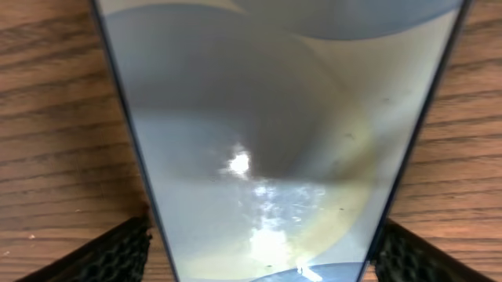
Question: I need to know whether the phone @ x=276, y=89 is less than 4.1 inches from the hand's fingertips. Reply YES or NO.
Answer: YES

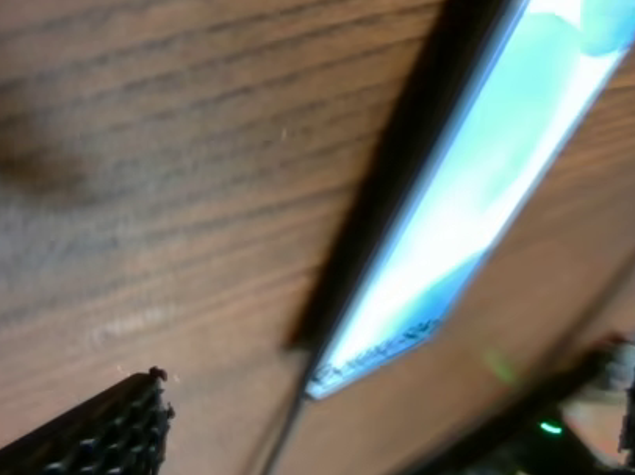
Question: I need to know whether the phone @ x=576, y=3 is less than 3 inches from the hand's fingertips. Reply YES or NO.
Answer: NO

